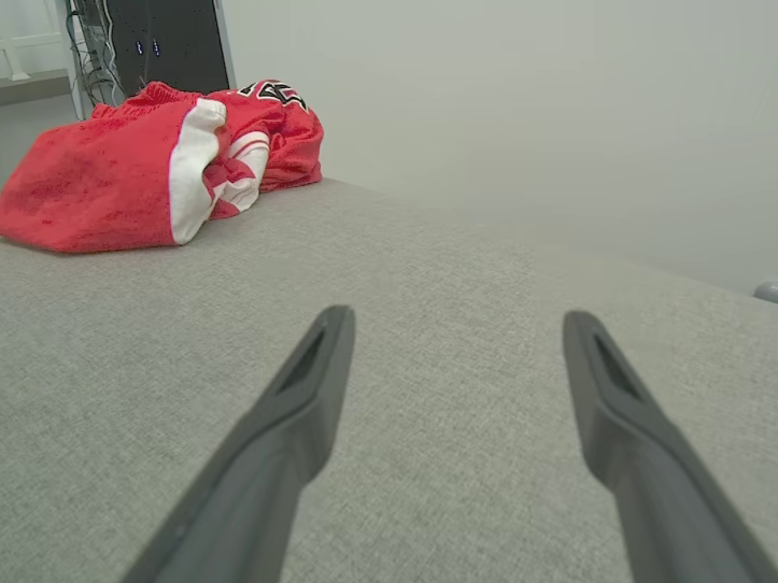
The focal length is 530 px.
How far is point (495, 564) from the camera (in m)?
0.168
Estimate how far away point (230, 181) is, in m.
0.418
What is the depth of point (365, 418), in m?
0.221
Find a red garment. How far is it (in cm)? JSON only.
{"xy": [171, 159], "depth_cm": 34.4}
